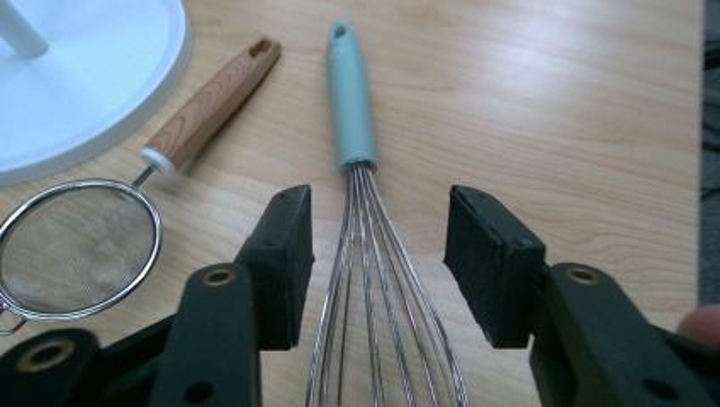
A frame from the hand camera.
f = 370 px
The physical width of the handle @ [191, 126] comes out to 2.1cm.
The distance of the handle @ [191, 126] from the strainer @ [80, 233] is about 8.4cm.
